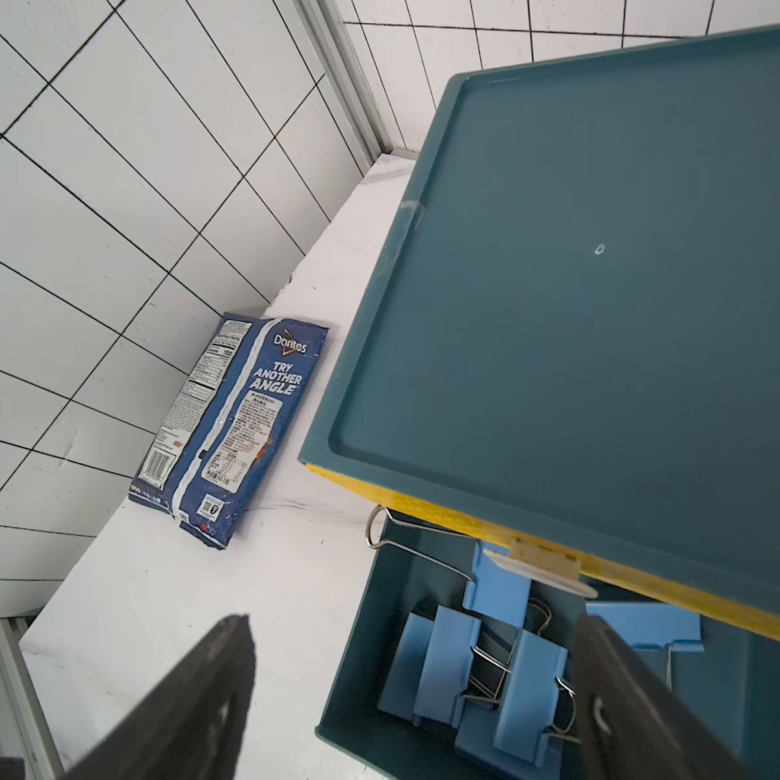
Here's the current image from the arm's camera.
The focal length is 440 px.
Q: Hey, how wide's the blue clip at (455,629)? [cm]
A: 2.5 cm, roughly.
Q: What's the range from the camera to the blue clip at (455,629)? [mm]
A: Looks like 244 mm.
